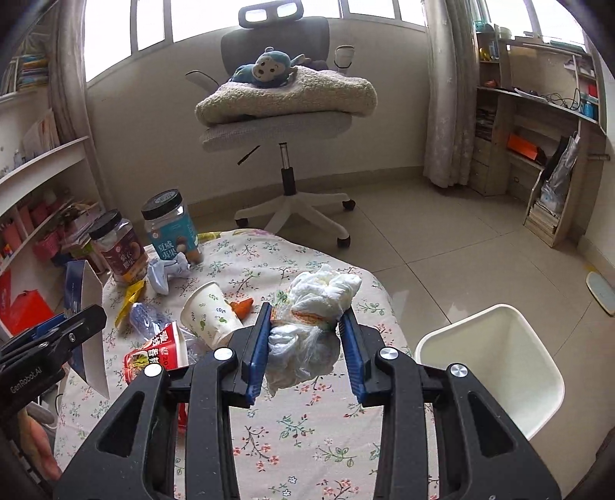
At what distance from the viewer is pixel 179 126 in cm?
100.9

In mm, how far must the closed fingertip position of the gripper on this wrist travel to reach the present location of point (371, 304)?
245

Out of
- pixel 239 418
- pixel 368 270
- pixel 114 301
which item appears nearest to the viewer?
pixel 239 418

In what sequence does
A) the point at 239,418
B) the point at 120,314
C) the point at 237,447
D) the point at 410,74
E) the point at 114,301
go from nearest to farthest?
the point at 237,447 → the point at 239,418 → the point at 120,314 → the point at 114,301 → the point at 410,74

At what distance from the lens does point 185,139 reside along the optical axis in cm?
105.7

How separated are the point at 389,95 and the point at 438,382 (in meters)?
1.505

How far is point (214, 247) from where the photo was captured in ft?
1.705

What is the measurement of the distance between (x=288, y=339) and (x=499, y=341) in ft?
1.395

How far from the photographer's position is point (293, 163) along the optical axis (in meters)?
1.281

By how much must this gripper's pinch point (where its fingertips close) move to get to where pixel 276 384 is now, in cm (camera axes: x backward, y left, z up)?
(3.1, 1.6, -2.6)

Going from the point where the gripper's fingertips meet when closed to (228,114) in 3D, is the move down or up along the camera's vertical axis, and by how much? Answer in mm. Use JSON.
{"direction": "up", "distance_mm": 444}

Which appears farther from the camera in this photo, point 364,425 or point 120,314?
point 120,314

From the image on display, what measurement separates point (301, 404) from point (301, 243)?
76.1cm

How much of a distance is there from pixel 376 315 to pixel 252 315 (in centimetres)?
19.0

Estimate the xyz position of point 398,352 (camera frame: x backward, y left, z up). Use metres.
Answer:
(-0.077, -0.033, -0.037)

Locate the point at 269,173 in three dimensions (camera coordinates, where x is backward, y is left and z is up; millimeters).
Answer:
(-1288, 215, 445)

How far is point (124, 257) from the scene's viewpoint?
40.6cm

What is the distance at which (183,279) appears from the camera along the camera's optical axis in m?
0.440

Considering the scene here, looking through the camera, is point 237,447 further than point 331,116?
No

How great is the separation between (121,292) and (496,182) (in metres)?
1.930

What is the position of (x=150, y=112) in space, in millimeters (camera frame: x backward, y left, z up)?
(-905, 845, 752)

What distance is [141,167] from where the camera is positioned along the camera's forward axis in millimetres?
1055

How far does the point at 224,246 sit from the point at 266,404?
1.207 ft

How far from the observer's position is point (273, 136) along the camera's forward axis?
0.615 metres

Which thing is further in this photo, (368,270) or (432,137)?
(432,137)

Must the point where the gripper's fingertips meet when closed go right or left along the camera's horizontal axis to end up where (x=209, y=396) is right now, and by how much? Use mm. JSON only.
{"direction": "left", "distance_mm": 29}

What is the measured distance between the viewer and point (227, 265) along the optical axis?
450 millimetres
